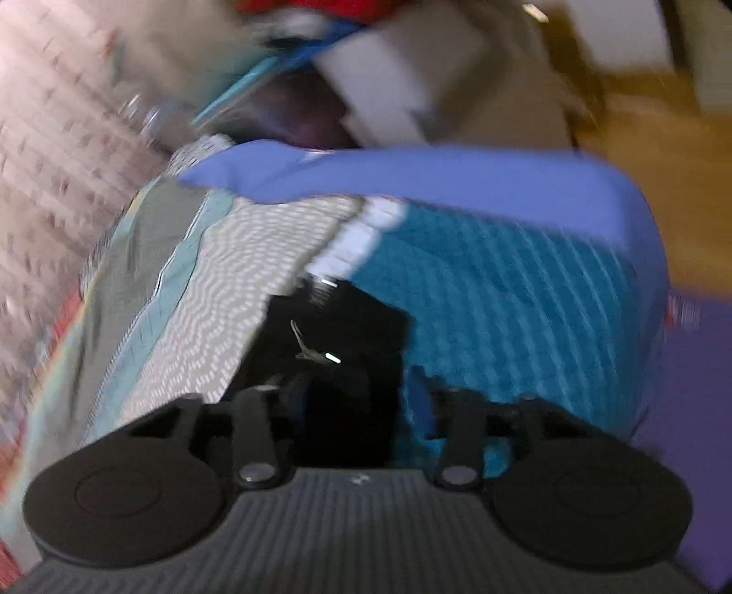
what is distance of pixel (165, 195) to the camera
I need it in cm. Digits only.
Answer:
55.8
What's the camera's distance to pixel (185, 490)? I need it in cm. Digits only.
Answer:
4.7
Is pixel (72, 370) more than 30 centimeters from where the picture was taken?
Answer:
Yes.
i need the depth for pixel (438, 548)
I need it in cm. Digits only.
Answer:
3.9
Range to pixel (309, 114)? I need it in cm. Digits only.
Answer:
46.8
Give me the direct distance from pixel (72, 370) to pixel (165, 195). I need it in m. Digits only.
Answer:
0.419
